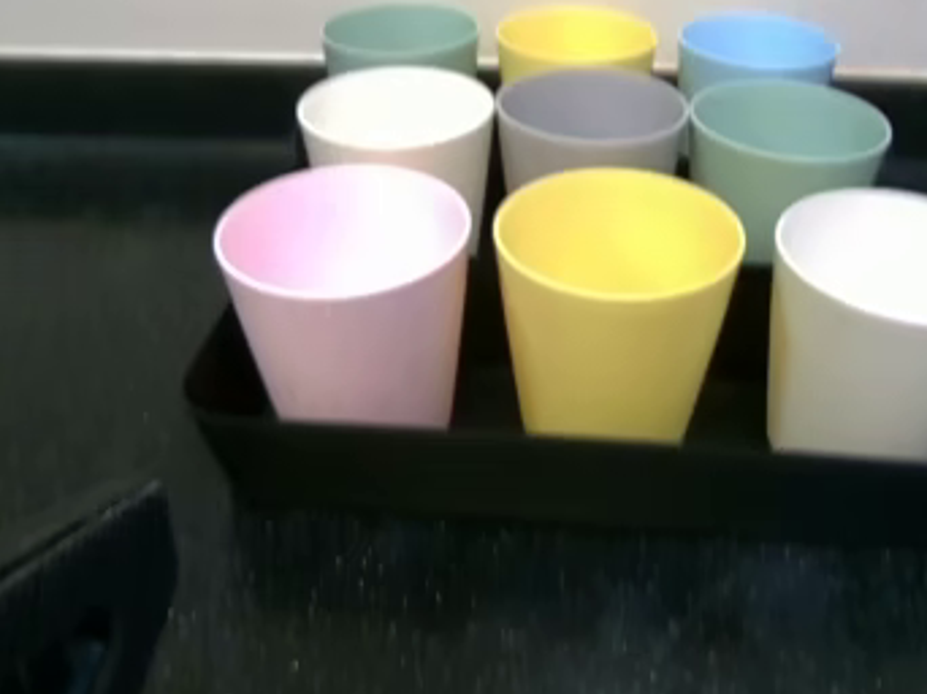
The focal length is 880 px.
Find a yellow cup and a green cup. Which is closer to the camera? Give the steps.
Yellow cup: at (622, 239), depth ≈ 29.9 cm
Green cup: at (380, 36), depth ≈ 44.9 cm
Comparison: 29.9 < 44.9
Closer to the camera: yellow cup
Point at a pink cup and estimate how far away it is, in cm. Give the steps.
Position in the image: (342, 234)
Edges: (332, 421), (346, 167)
Apparent span = √((346 − 332)² + (421 − 167)²) = 254 px
True span ≈ 8.1 cm
Depth = focal length × true span ÷ apparent span = 880 × 8.1 ÷ 254 = 28.1 cm
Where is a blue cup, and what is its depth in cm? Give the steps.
Position in the image: (735, 44)
Edges: (681, 57), (835, 42)
Apparent span = √((835 − 681)² + (57 − 42)²) = 155 px
True span ≈ 7.4 cm
Depth = focal length × true span ÷ apparent span = 880 × 7.4 ÷ 155 = 42.0 cm
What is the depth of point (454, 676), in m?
0.24
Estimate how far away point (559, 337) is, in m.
0.26
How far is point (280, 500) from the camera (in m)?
0.28
